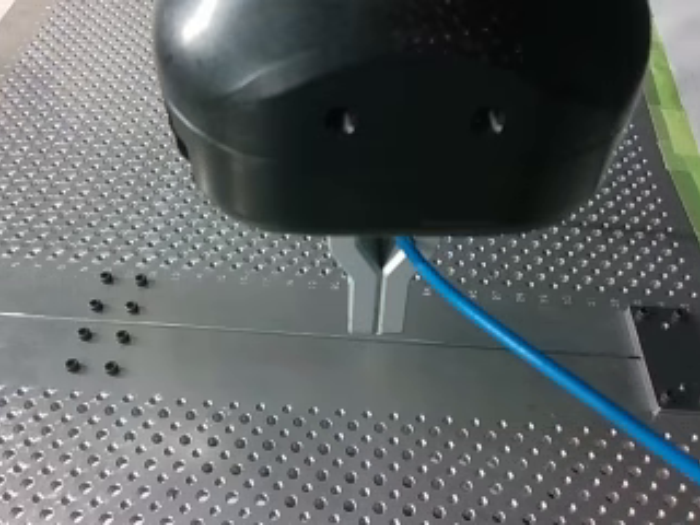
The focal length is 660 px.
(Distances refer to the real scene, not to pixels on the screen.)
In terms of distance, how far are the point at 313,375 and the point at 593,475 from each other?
0.214m

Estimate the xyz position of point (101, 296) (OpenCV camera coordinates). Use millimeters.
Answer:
(-210, 29, 557)

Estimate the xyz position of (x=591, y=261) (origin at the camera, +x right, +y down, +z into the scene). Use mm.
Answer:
(218, -1, 609)

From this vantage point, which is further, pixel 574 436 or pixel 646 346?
pixel 646 346

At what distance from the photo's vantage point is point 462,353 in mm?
535

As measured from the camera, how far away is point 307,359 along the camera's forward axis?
52.4 cm

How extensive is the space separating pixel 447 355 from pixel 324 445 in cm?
12.6

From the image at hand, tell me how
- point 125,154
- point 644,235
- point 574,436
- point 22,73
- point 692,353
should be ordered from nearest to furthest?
point 574,436 < point 692,353 < point 644,235 < point 125,154 < point 22,73

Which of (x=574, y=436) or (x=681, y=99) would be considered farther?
(x=681, y=99)

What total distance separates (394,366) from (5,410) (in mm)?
293

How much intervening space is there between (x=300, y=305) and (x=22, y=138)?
0.368 meters

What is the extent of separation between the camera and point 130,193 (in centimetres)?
64.4

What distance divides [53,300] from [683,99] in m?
0.717

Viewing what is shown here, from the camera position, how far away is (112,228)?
0.611 m

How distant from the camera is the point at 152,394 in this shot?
49.5cm

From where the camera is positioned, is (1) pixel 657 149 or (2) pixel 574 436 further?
(1) pixel 657 149

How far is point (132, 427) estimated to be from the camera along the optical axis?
0.476 meters

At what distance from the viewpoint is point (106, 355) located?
516 mm

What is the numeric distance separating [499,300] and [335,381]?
0.538 feet

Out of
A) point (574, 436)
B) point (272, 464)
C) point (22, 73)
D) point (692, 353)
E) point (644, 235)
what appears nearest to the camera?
point (272, 464)

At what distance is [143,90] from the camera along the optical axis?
759mm

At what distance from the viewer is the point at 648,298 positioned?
0.583 meters

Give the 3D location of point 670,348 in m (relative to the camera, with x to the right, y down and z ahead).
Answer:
(0.258, 0.070, 0.544)
